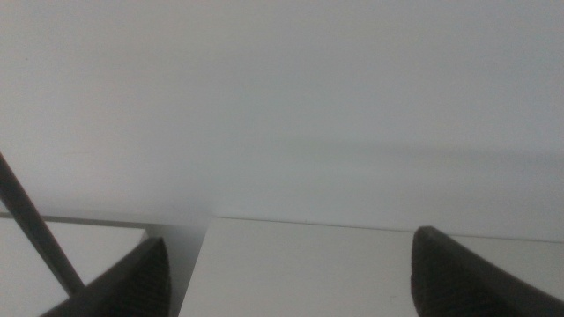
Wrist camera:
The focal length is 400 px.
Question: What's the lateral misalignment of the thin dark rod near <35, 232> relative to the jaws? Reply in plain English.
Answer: The side-to-side move that centers the gripper on the thin dark rod near <35, 232> is 0.223 m left.

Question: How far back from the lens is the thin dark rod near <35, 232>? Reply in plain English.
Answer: The range from the camera to the thin dark rod near <35, 232> is 0.355 m.

